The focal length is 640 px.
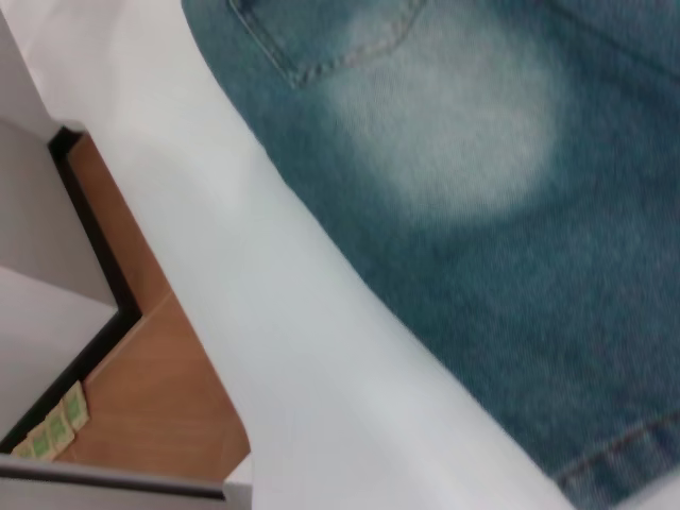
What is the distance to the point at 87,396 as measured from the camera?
1427mm

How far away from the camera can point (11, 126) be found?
1.705 metres

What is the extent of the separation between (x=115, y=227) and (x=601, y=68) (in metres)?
1.459

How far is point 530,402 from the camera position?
0.228 m

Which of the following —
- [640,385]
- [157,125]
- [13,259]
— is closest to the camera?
[640,385]

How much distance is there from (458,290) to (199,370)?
3.597ft

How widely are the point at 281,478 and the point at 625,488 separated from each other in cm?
13.8

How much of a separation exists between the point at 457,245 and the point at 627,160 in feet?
0.233

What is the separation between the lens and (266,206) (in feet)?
1.108

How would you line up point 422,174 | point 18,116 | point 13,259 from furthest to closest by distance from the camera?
point 18,116
point 13,259
point 422,174

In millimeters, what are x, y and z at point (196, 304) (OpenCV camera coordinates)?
(-79, 25, 339)

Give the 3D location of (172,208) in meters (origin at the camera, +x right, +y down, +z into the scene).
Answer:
(-0.102, -0.029, 0.380)

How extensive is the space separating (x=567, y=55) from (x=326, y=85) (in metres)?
0.123

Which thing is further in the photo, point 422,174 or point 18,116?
point 18,116

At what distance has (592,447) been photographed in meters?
0.211

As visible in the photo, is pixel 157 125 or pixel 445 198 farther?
pixel 157 125

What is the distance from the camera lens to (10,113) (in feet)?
5.573

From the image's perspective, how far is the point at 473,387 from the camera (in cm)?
24.2

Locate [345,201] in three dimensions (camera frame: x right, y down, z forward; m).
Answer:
(0.000, -0.027, 0.306)

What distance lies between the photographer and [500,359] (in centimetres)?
24.0

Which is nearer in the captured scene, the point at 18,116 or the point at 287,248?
the point at 287,248

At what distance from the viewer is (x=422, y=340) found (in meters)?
0.260

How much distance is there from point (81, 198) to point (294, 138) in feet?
4.890
